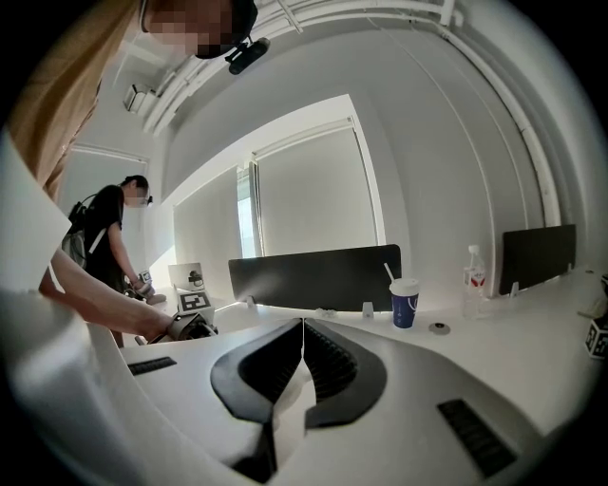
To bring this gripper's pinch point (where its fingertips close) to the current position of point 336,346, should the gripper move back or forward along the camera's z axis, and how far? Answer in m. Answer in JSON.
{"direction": "back", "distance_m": 0.037}

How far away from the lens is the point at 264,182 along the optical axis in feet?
2.984

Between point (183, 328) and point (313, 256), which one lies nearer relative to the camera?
point (183, 328)

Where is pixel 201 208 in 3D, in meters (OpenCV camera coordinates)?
(-0.927, -0.346, 1.130)

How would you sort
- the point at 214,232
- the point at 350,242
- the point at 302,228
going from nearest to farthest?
the point at 350,242 → the point at 302,228 → the point at 214,232

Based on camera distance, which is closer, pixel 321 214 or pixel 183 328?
pixel 183 328

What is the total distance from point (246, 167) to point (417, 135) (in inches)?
42.37

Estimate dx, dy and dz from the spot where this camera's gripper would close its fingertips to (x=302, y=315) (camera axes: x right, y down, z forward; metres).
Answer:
(0.004, 0.228, 0.441)

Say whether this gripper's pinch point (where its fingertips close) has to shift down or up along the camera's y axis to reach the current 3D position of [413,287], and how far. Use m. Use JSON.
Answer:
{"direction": "down", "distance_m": 0.058}

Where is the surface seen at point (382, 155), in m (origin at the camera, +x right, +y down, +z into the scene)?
(0.316, -0.365, 0.477)

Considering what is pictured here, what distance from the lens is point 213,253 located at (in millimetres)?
1075

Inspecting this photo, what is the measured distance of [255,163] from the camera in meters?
0.928

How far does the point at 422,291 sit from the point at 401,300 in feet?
0.774

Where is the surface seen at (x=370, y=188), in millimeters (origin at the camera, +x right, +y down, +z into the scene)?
(346, -297, 668)

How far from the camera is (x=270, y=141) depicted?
818 millimetres

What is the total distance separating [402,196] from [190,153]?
169.4 centimetres

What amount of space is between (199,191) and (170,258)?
3.134ft

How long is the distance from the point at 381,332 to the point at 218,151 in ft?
4.427

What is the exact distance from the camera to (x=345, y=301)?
49.9cm

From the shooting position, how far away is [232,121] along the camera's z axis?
0.791 metres

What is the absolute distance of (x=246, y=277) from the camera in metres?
0.683

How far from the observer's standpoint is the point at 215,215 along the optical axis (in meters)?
1.049

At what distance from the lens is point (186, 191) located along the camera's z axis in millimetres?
1172

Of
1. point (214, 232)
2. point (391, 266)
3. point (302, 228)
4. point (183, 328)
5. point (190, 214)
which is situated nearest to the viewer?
point (183, 328)

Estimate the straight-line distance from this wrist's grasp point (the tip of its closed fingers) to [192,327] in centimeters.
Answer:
20.5

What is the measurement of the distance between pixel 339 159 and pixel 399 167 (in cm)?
35.8

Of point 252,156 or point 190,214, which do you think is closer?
point 252,156
